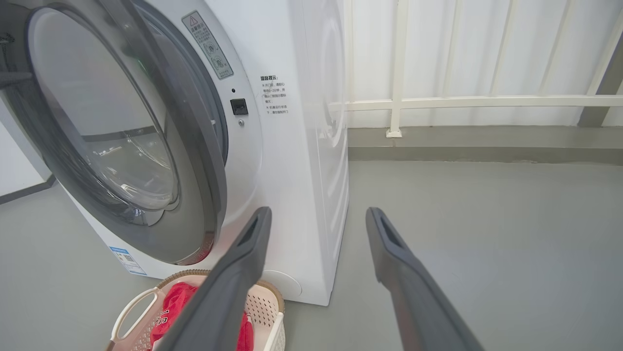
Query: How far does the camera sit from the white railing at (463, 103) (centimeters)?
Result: 94.6 cm
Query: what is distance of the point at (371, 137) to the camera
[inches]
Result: 42.2 in
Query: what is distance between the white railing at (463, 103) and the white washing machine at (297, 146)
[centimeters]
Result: 92.7 cm
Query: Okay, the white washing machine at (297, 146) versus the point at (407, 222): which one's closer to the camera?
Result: The white washing machine at (297, 146)
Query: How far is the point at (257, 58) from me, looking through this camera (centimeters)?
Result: 26.7 cm
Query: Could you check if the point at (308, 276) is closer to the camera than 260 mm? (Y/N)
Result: N
